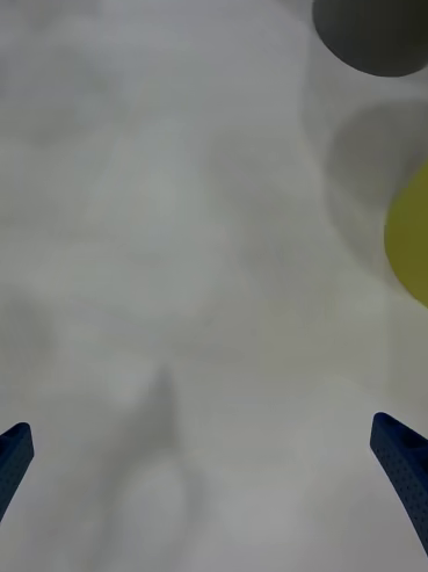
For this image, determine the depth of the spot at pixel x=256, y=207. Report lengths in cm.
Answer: 44.7
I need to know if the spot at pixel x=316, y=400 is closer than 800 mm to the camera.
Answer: yes
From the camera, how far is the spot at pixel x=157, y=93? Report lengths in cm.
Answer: 46.6
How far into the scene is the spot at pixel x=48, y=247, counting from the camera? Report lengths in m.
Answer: 0.399
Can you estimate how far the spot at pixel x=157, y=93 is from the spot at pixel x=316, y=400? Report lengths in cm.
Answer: 33.7
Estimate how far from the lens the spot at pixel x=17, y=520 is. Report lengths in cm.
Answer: 33.1
